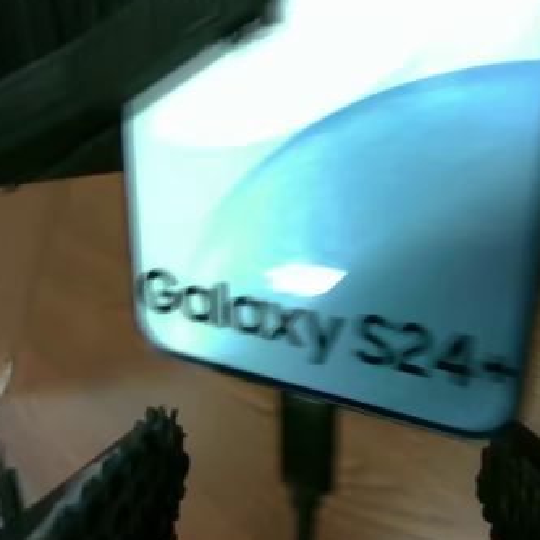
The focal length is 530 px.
does the phone @ (345, 149) fall within 100 mm of gripper tips Answer: yep
